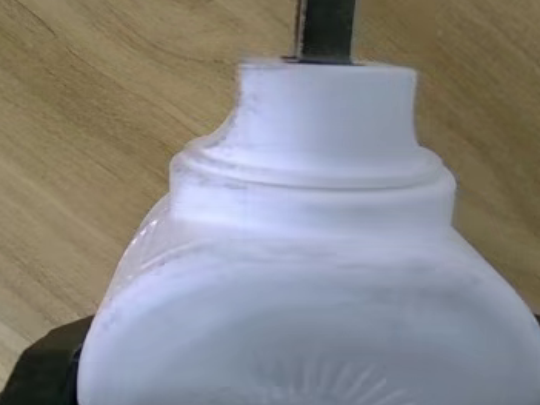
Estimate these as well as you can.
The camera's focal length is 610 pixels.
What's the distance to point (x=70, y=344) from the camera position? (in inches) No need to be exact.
Approximately 3 inches
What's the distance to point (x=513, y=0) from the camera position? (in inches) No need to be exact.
Approximately 5 inches
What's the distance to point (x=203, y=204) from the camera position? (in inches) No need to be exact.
Approximately 3 inches
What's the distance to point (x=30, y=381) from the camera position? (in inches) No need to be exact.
Approximately 3 inches
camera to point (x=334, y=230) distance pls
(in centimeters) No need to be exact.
Approximately 7 centimeters
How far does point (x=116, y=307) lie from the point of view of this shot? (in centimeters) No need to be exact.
Approximately 6 centimeters
